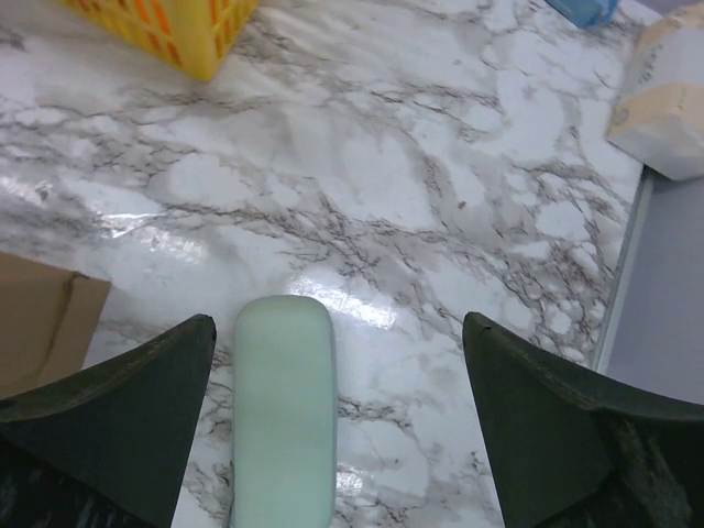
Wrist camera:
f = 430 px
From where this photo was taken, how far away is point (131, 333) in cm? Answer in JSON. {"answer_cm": 33.2}
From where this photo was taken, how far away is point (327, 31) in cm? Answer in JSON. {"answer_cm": 39.1}
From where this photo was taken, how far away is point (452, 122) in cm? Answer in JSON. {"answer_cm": 40.5}
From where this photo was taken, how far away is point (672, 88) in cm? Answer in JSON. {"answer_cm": 38.3}
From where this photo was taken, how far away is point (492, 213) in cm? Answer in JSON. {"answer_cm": 40.3}
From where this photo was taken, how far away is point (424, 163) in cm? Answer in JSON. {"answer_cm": 39.5}
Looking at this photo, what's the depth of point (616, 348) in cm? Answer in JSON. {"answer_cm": 45.1}
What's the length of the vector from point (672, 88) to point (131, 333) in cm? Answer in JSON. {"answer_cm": 50.8}
